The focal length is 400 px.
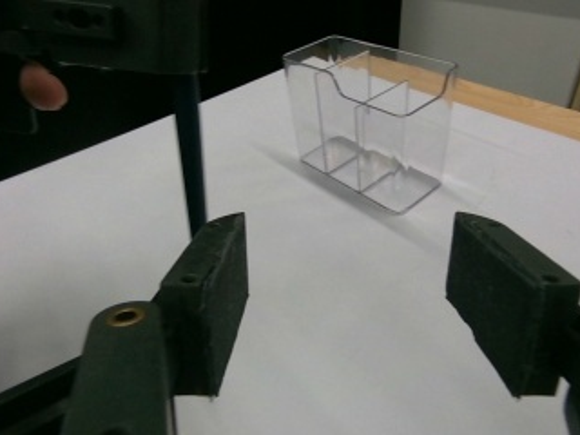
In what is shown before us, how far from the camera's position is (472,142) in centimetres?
36.3

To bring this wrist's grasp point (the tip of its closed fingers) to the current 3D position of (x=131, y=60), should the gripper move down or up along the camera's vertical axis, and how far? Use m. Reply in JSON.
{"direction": "up", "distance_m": 0.049}

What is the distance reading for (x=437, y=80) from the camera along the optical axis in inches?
10.82

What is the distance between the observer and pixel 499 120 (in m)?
0.385

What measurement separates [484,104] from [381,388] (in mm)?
383

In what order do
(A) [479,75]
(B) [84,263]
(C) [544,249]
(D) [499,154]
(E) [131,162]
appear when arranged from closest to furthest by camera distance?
(C) [544,249]
(B) [84,263]
(D) [499,154]
(E) [131,162]
(A) [479,75]

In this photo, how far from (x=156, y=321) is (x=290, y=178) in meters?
0.302

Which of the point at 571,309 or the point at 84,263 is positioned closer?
the point at 571,309

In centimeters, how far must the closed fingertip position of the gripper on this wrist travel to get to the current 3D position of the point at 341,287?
15.5

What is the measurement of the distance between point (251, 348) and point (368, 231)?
122 mm

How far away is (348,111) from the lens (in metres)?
0.286

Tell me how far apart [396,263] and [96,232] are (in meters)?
0.248

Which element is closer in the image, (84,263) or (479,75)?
(84,263)

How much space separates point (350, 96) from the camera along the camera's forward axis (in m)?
0.348

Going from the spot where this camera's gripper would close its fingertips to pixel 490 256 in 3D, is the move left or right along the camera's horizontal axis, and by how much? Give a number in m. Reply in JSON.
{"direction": "right", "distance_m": 0.027}

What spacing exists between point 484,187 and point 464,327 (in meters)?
0.138

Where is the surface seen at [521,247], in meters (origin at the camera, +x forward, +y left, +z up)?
(0.080, -0.049, -0.006)

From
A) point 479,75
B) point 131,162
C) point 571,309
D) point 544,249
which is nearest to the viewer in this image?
point 571,309

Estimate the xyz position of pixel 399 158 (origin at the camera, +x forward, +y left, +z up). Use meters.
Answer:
(0.270, -0.077, 0.041)

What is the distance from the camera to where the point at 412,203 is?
306 millimetres

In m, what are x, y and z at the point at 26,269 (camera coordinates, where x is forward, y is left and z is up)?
(0.319, 0.205, -0.040)

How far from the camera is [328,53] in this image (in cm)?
34.0

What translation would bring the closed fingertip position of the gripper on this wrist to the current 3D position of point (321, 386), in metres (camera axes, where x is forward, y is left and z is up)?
(0.100, -0.001, -0.085)

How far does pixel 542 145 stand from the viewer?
341mm

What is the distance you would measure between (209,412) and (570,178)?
0.316 meters

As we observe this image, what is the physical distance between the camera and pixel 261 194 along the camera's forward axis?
1.153ft
